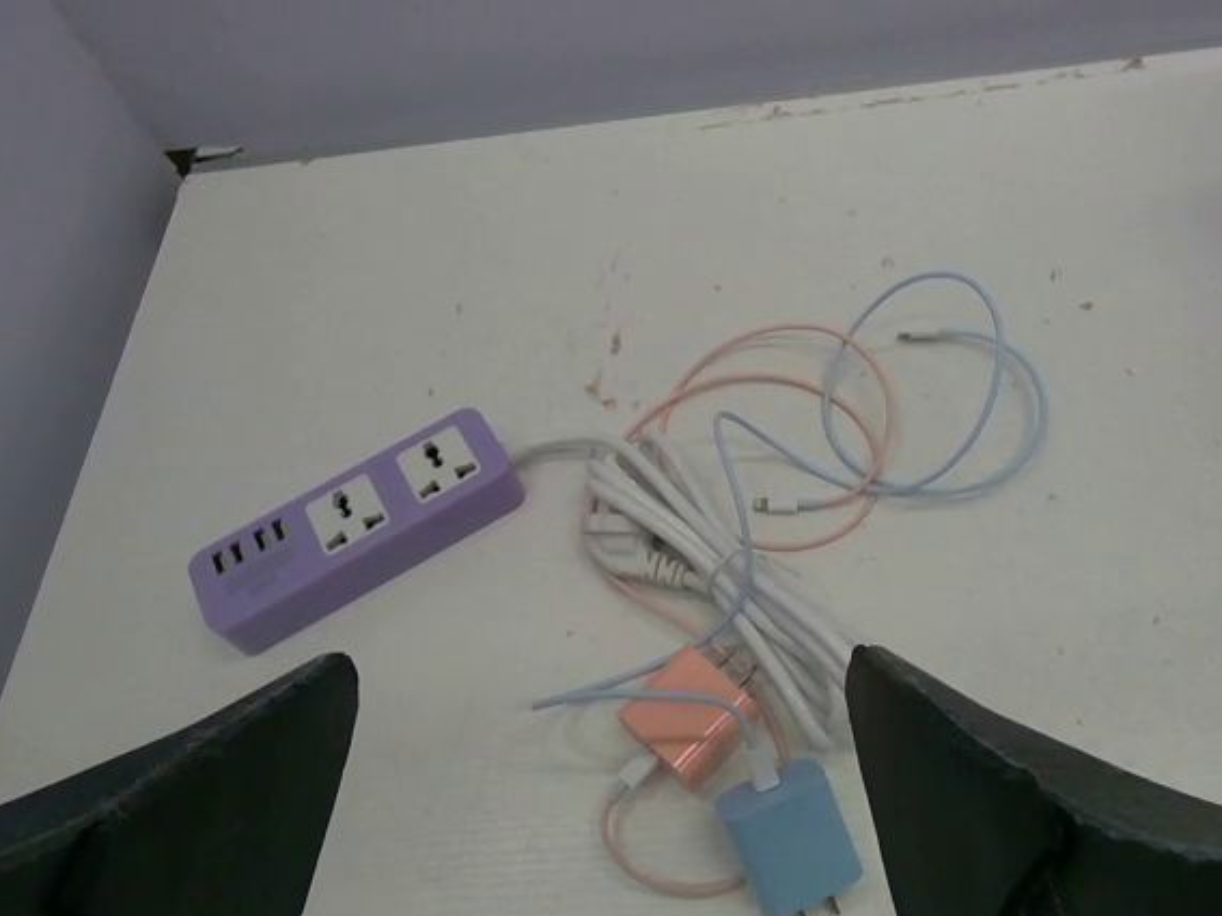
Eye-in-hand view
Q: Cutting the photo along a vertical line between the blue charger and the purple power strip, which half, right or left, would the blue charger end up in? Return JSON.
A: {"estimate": "right"}
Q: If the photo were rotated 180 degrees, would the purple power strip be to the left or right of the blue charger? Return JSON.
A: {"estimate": "right"}
